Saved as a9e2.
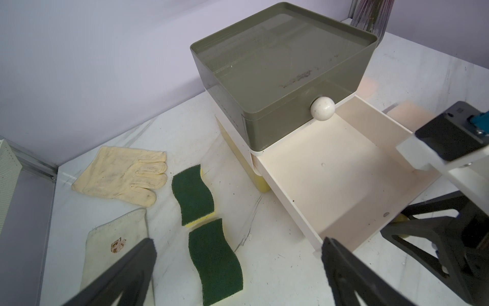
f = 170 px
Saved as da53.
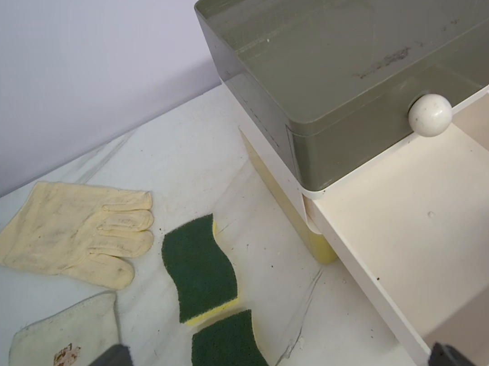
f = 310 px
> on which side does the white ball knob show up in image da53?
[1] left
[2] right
[2] right
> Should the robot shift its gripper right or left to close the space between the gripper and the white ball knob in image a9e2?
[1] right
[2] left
[1] right
